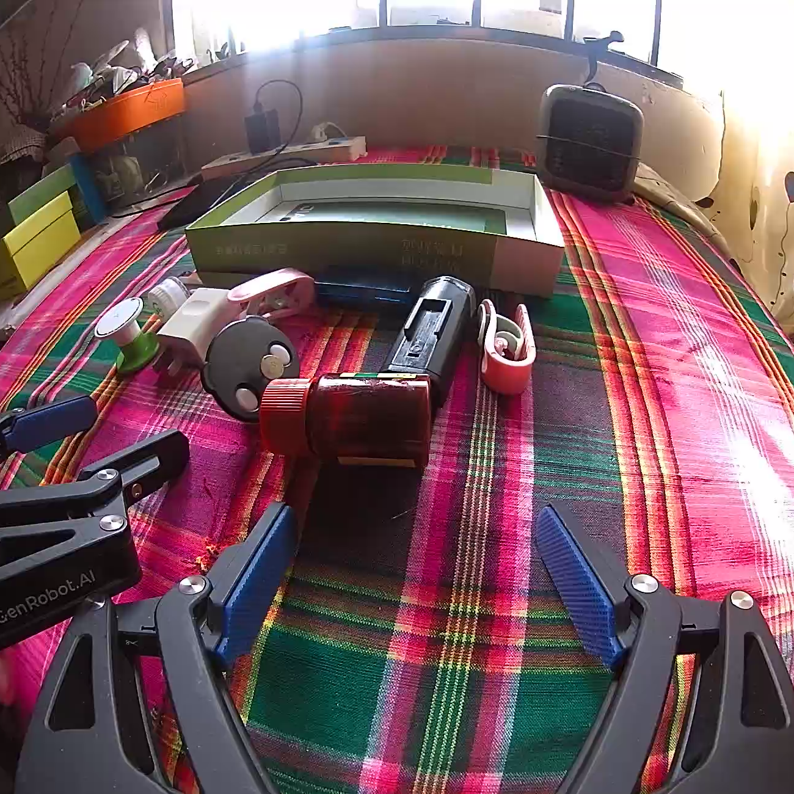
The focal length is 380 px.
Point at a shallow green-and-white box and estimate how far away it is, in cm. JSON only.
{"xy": [404, 202], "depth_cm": 29.5}
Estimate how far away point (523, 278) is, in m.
0.197
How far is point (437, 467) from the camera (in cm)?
13.5
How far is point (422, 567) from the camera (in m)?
0.112
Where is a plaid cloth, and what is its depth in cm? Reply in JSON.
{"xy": [418, 655], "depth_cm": 9.4}
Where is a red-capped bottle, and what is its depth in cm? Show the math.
Location: (350, 417)
Edge pixels: (343, 463), (347, 373)
Size in the image = √((347 − 343)² + (463 − 373)²) = 90 px
Actual size ≈ 2.9 cm
Depth = focal length × actual size / size in the image = 380 × 2.9 / 90 = 12.2 cm
